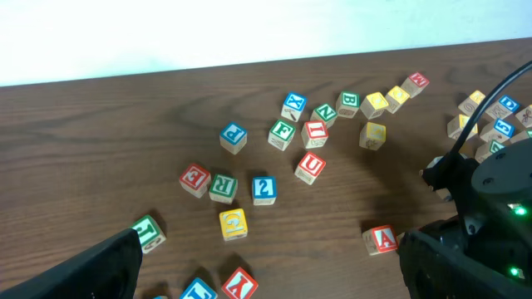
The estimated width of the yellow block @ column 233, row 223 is 0.030 m.
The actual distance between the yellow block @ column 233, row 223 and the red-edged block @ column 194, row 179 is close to 0.077 m.
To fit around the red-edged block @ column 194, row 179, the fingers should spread 0.037 m.
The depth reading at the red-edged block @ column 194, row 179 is 0.350 m.
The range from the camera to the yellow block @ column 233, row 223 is 0.329 m.
